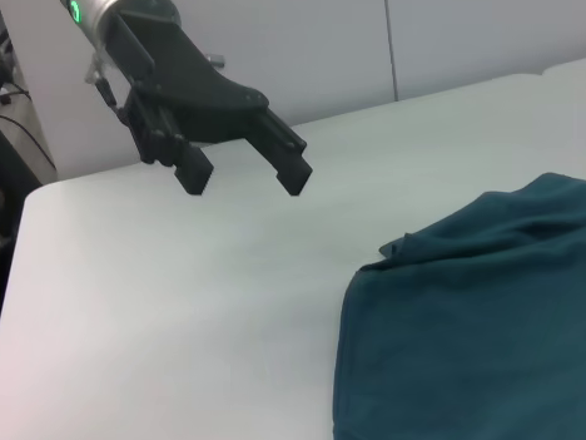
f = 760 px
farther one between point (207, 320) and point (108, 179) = point (108, 179)
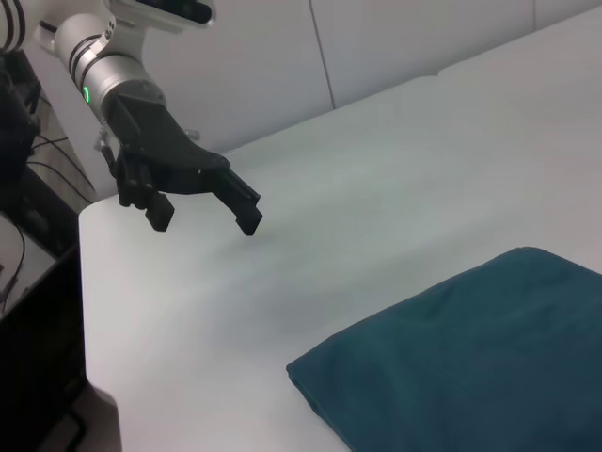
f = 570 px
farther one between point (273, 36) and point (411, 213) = point (273, 36)
